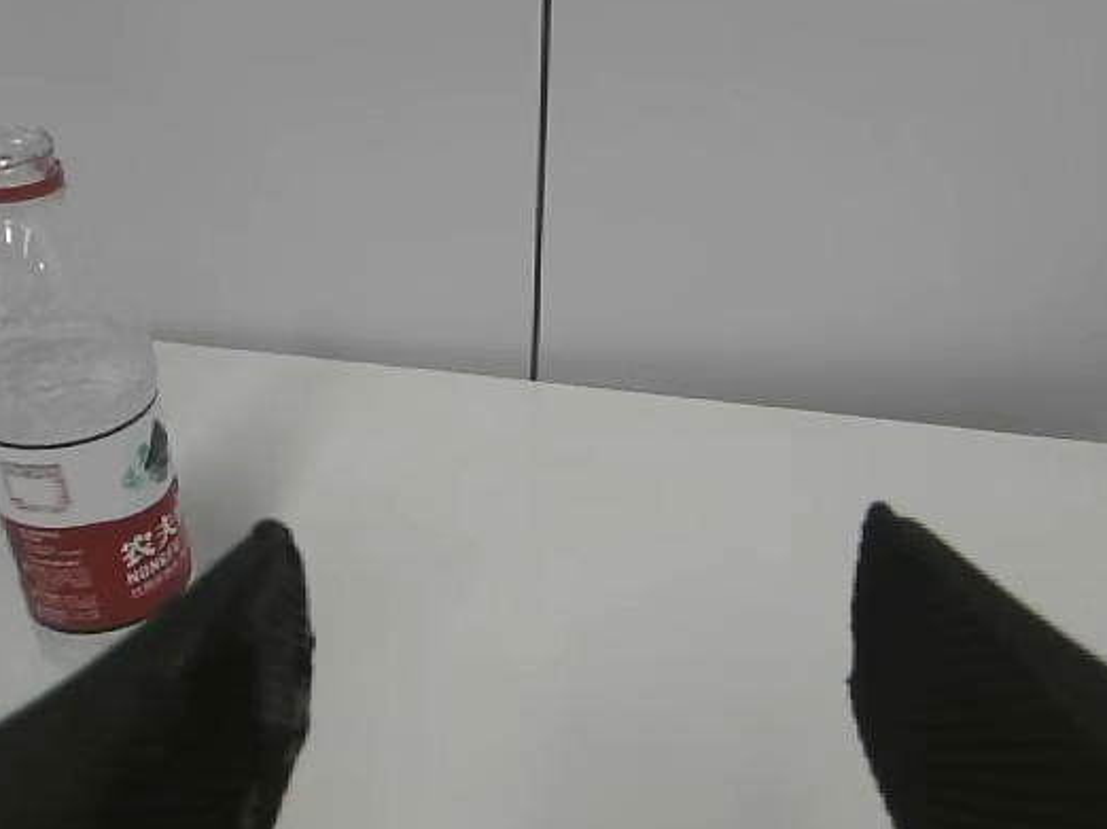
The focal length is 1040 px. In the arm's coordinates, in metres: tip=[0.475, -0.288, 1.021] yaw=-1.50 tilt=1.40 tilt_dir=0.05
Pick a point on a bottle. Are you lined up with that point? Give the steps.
Bottle: at (58, 380)
Going straight down, the gripper lands: below the image
Offset right in the image ≈ -0.161 m
Offset up in the image ≈ 0.212 m
Image right, in the arm's axes = (cos(yaw), sin(yaw)) = (cos(-1.50), sin(-1.50)) = (0.071, -0.997)
Image up, in the arm's axes = (-sin(yaw), cos(yaw)) = (0.997, 0.071)
Move = offset right × image right + offset up × image up = -0.161 × (0.071, -0.997) + 0.212 × (0.997, 0.071) = (0.200, 0.176) m
Goal = tip + move = (0.475, -0.288) + (0.200, 0.176) = (0.675, -0.112) m
Length of the move = √(0.200² + 0.176²) = 0.266 m
Lined up (within 0.02 m)? 0.266 ≥ 0.02, so no
